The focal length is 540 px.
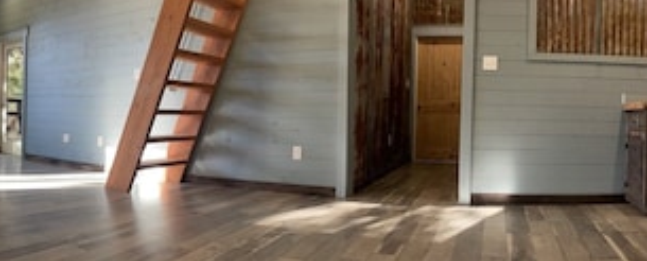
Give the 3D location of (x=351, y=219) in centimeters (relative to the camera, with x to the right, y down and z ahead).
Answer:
(18, 60, 364)

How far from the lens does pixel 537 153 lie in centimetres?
452

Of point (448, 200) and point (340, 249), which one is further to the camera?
point (448, 200)

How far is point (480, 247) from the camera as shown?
2.93 metres

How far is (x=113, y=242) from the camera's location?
2.75 meters

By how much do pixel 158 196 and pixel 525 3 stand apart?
341cm

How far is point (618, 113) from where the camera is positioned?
457 cm

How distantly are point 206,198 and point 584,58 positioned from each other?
10.8 feet

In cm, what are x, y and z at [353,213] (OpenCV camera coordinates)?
(21, 60, 390)

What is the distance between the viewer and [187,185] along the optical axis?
5184 mm

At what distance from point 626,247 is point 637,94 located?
2.05 metres

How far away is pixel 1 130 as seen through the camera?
887cm

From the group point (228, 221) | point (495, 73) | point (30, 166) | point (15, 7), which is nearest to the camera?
point (228, 221)

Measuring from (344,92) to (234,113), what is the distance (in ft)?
3.86

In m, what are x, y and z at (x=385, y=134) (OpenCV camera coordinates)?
(0.71, 0.05, 6.36)

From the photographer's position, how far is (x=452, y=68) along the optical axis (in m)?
8.85

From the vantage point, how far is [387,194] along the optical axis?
195 inches

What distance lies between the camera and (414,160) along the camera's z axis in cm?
862

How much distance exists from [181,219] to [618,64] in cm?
370

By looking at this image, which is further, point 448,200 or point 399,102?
point 399,102

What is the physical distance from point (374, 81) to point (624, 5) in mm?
2323

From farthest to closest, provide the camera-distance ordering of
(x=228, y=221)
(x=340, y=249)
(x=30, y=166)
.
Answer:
(x=30, y=166) → (x=228, y=221) → (x=340, y=249)

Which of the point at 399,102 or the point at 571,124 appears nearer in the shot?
the point at 571,124
